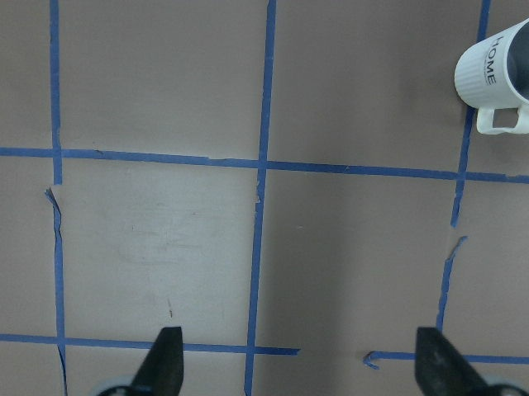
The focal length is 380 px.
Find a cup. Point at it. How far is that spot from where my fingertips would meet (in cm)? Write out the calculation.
Where the fingertips would meet: at (296, 336), depth ≈ 16.0 cm
Cup: at (491, 77), depth ≈ 37.2 cm
Forward = object depth - fingertip depth = 37.2 - 16.0 = 21.2 cm
Right of the fingertips ≈ 20.6 cm
Down from the fingertips ≈ -17.6 cm
Total distance = sqrt(forward^2 + right^2 + down^2) = sqrt(21.2^2 + 20.6^2 + (-17.6)^2) = 34.4 cm
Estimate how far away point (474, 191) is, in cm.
46.6
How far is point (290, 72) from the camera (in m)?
0.438
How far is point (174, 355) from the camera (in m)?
0.133
